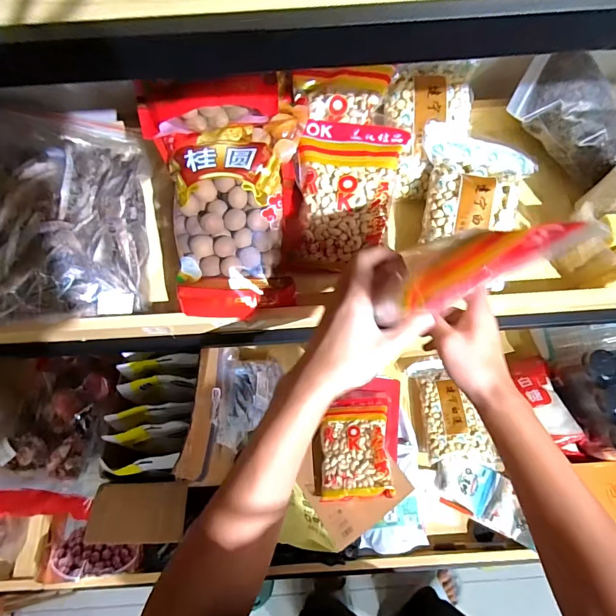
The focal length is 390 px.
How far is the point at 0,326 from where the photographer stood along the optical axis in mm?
468

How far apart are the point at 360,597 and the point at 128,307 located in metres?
1.144

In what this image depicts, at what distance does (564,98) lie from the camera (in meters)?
0.504

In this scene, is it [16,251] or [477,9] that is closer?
[477,9]

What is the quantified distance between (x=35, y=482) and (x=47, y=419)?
0.101 meters

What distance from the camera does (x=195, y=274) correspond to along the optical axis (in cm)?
48.5

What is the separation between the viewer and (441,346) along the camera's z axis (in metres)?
0.390

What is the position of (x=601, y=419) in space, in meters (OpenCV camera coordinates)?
(0.516, 0.197, 0.692)

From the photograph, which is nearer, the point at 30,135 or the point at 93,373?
the point at 30,135

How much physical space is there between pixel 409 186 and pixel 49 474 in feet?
2.396

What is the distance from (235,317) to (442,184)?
1.049ft

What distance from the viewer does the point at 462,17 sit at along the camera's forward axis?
0.825 feet

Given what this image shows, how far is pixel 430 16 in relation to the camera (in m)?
0.251

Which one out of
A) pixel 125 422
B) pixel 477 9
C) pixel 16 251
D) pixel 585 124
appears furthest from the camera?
pixel 125 422

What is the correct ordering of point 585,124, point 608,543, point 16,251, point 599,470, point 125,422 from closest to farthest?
point 608,543
point 16,251
point 585,124
point 125,422
point 599,470

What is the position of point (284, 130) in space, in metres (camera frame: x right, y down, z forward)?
(-0.029, -0.223, 0.493)

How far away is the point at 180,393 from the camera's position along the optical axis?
69.2 cm

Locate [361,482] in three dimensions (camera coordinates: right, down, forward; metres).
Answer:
(0.098, 0.320, 0.723)

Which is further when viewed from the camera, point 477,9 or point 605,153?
point 605,153

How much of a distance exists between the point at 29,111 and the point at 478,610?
1528 mm

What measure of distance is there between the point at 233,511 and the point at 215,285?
0.257 meters

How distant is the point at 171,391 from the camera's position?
0.685 m

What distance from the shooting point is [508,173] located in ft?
1.708
